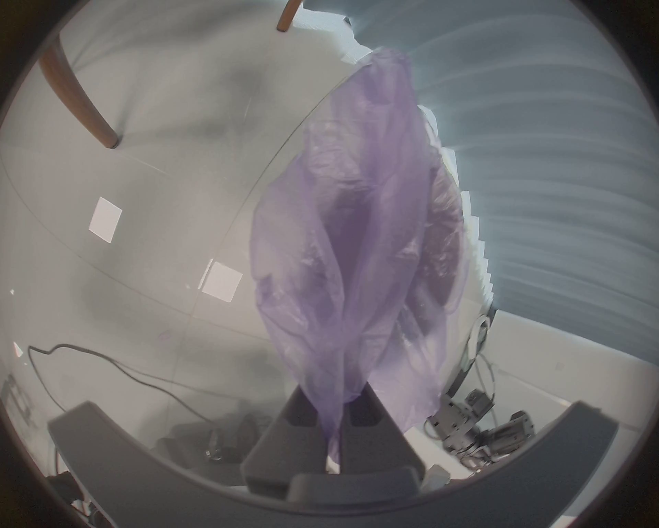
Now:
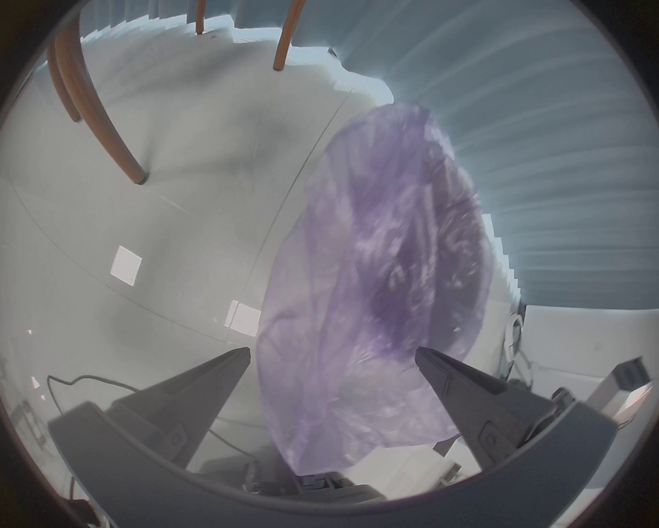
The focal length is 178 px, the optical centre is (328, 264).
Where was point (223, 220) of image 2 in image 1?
[196, 190]
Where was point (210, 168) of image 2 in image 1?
[188, 132]
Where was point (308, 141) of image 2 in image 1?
[301, 111]
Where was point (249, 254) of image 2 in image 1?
[220, 228]
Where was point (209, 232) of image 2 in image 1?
[181, 202]
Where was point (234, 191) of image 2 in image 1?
[211, 159]
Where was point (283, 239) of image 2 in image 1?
[258, 216]
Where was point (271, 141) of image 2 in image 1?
[259, 106]
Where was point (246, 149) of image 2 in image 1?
[230, 113]
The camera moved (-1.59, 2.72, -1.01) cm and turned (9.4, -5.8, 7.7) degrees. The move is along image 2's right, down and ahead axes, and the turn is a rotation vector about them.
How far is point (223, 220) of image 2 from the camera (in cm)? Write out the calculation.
Same point in image 1: (196, 190)
Lens distortion: too large to triangulate
Depth by eye: about 28.3 cm
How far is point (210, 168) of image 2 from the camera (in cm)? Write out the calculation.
Same point in image 1: (188, 132)
Lens distortion: too large to triangulate
Depth by eye: about 26.5 cm
